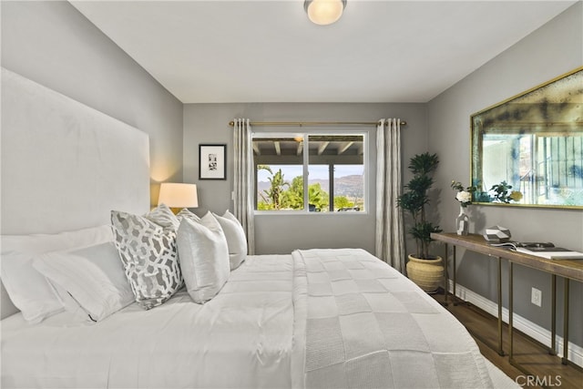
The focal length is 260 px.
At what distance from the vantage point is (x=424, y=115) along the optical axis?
387 cm

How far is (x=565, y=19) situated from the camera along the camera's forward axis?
193cm

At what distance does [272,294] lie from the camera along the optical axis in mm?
1574

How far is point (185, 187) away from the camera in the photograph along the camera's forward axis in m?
3.13

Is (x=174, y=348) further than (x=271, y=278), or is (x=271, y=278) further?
(x=271, y=278)

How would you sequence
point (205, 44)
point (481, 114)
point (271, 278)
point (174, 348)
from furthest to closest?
1. point (481, 114)
2. point (205, 44)
3. point (271, 278)
4. point (174, 348)

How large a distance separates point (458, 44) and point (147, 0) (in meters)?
2.59

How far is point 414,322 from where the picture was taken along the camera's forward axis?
3.86 ft

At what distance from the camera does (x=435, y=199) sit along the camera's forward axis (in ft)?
12.0

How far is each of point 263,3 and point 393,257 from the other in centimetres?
339

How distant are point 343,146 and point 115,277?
339 cm

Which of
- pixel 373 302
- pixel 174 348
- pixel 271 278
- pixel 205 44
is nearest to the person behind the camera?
pixel 174 348

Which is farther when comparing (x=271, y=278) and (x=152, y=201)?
(x=152, y=201)

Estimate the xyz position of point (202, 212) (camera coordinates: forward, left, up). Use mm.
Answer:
(3906, 1351, -277)

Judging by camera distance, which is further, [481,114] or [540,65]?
[481,114]

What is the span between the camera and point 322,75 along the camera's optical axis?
2.92 m

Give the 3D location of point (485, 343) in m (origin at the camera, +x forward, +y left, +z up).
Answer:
(2.14, -1.62, -1.25)

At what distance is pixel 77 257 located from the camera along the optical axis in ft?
4.35

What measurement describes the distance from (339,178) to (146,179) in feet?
8.63

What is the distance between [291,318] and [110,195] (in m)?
1.80

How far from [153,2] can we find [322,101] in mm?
2428

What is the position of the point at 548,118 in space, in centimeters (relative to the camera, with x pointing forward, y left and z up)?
(202, -203, 60)

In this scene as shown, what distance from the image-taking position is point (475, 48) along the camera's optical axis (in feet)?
7.92
